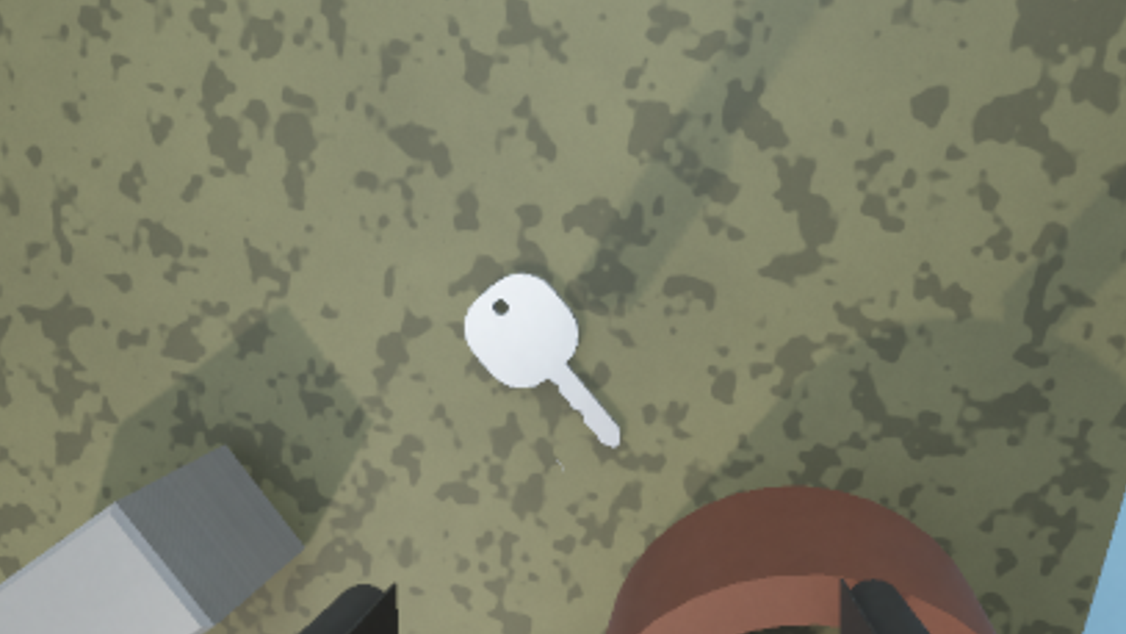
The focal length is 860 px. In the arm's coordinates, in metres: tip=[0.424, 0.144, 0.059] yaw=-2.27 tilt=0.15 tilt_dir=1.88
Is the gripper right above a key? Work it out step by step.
Key: at (535, 344)
Spot straight below the gripper: (648, 498)
Gap right in the image ≈ -0.026 m
Gap up in the image ≈ 0.039 m
Image right, in the arm's axes = (cos(yaw), sin(yaw)) = (cos(-2.27), sin(-2.27)) = (-0.644, -0.765)
Image up, in the arm's axes = (-sin(yaw), cos(yaw)) = (0.765, -0.644)
Move = gap right × image right + gap up × image up = -0.026 × (-0.644, -0.765) + 0.039 × (0.765, -0.644) = (0.047, -0.005) m
New position = tip + move = (0.424, 0.144) + (0.047, -0.005) = (0.471, 0.139) m
Distance to move = √(0.047² + (-0.005)²) = 0.047 m
Lined up (within 0.02 m)? 0.047 ≥ 0.02, so no
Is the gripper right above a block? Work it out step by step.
Block: at (125, 591)
Spot straight below the gripper: (648, 498)
Gap right in the image ≈ -0.108 m
Gap up in the image ≈ -0.007 m
Image right, in the arm's axes = (cos(yaw), sin(yaw)) = (cos(-2.27), sin(-2.27)) = (-0.644, -0.765)
Image up, in the arm's axes = (-sin(yaw), cos(yaw)) = (0.765, -0.644)
Move = gap right × image right + gap up × image up = -0.108 × (-0.644, -0.765) + (-0.007) × (0.765, -0.644) = (0.064, 0.087) m
New position = tip + move = (0.424, 0.144) + (0.064, 0.087) = (0.488, 0.231) m
Distance to move = √(0.064² + 0.087²) = 0.108 m
Lined up (within 0.02 m)? 0.108 ≥ 0.02, so no
